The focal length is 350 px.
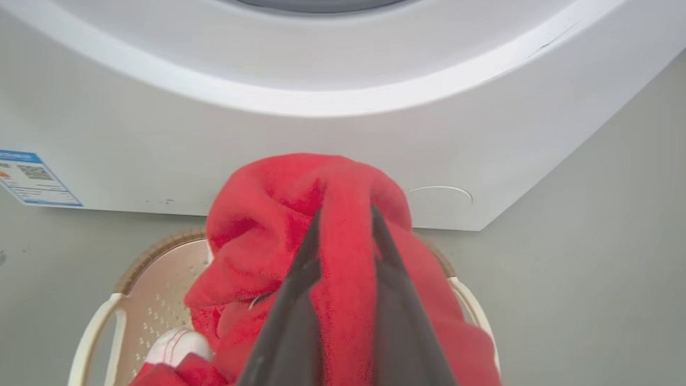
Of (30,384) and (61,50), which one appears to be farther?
(30,384)

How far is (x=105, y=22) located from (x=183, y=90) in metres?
0.07

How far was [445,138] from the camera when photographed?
1.098 feet

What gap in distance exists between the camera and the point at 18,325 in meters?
0.39

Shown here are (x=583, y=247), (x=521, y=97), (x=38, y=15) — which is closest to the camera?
(x=38, y=15)

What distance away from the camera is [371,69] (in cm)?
28.9

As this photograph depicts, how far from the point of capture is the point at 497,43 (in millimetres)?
266

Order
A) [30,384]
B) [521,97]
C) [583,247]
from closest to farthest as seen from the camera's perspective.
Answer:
[521,97] < [30,384] < [583,247]

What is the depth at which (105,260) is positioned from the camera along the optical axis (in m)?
0.44

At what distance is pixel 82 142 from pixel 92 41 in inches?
4.73

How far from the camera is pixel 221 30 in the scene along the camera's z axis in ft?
0.86

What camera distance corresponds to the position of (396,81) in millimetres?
297

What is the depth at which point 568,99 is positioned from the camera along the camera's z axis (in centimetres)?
29.3

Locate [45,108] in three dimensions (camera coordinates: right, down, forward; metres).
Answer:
(-0.250, -0.071, 0.295)

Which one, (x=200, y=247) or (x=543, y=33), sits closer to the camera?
(x=543, y=33)

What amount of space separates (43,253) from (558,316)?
27.23 inches

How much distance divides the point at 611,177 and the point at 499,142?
0.50 meters

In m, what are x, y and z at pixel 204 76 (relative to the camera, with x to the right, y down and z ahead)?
(-0.113, -0.095, 0.290)

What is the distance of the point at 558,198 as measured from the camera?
61.9 centimetres

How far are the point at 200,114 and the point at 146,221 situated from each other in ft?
0.79

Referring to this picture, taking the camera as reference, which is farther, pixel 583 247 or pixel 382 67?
pixel 583 247

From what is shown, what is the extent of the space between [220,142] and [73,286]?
10.76 inches

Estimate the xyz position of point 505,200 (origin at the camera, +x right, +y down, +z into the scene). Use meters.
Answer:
(0.207, 0.010, 0.443)
